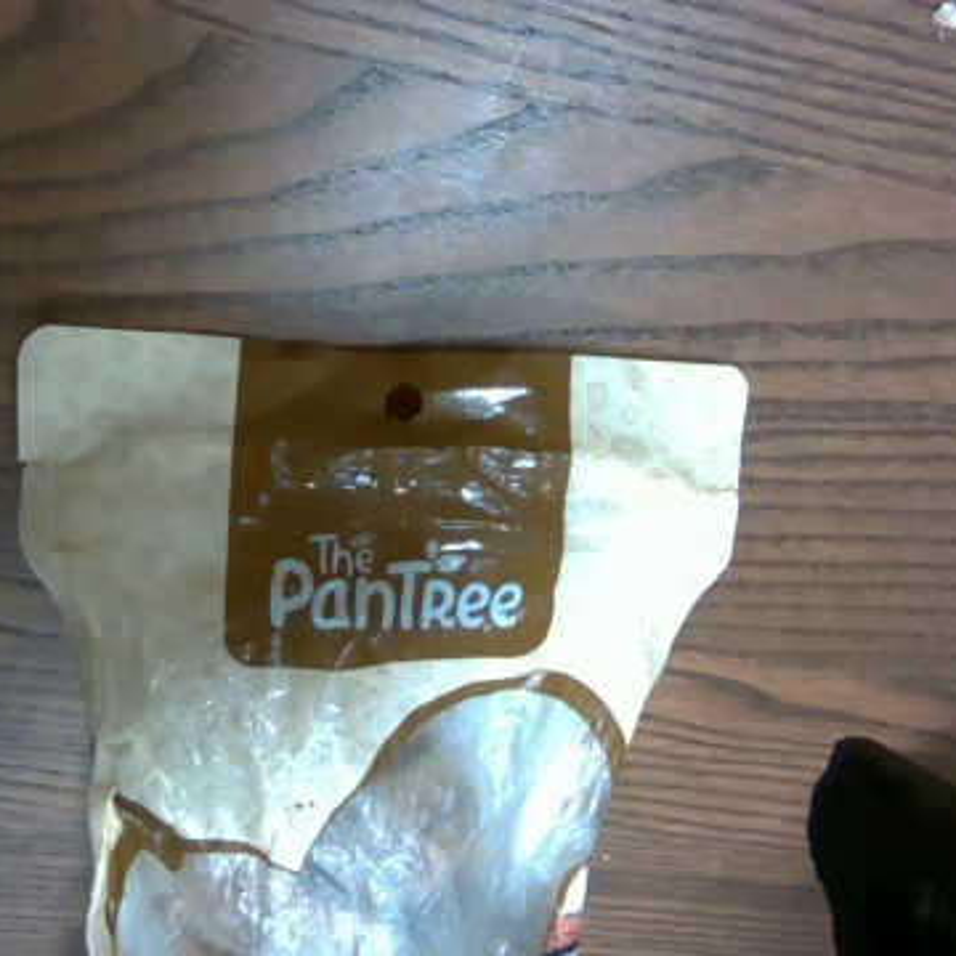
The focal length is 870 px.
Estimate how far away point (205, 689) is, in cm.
17.6
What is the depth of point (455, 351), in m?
0.190
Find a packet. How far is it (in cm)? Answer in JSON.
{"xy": [375, 548], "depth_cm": 17.3}
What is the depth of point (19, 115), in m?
0.166
